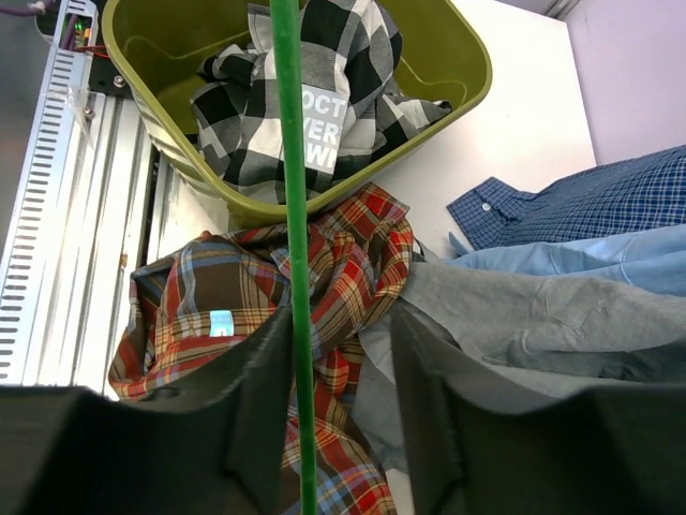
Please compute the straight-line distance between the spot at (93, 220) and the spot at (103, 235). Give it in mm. 21 millimetres
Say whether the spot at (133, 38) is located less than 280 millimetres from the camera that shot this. no
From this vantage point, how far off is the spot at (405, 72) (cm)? 61.0 centimetres
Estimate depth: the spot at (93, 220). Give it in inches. 18.6 inches
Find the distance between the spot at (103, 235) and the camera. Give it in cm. 47.0 centimetres
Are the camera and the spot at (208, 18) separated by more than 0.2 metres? yes
